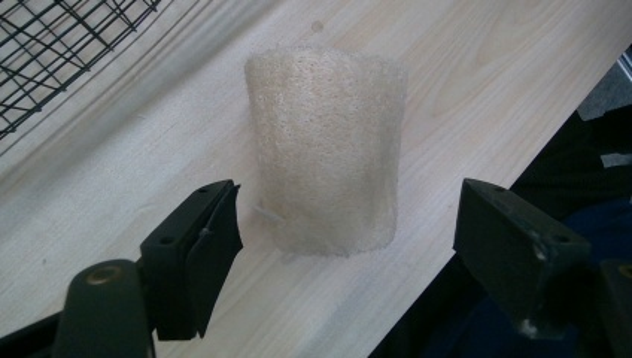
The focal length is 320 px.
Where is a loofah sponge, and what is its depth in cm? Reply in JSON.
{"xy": [328, 93], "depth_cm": 10.7}
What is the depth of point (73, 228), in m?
0.149
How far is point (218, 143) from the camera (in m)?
0.161
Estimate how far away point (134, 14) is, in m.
0.148
